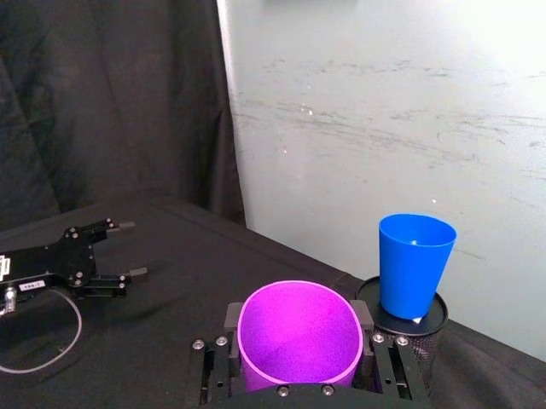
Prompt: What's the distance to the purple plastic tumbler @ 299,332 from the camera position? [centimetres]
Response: Close to 16.8 centimetres.

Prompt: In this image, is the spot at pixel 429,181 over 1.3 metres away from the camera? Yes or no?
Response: no

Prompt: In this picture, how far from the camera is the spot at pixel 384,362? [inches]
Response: About 5.1 inches.

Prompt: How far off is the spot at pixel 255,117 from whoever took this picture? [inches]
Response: That's 37.7 inches.

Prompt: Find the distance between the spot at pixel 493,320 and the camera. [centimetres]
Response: 66.0 centimetres.

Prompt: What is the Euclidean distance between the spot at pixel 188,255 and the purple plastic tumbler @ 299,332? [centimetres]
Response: Estimated: 44.8 centimetres.

